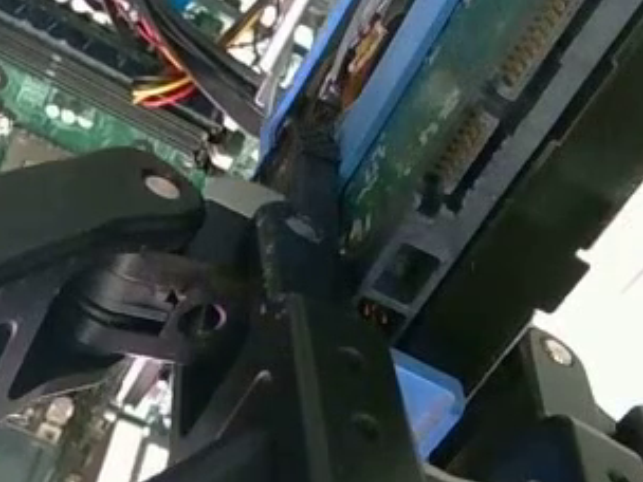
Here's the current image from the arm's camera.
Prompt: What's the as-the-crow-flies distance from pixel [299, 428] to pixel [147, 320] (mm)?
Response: 34

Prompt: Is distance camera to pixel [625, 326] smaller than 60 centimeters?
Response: Yes

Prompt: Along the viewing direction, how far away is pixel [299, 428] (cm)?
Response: 7.7

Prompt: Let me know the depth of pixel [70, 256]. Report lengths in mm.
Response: 91

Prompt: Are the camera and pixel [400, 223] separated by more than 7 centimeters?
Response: Yes

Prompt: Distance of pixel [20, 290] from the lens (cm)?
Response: 8.5

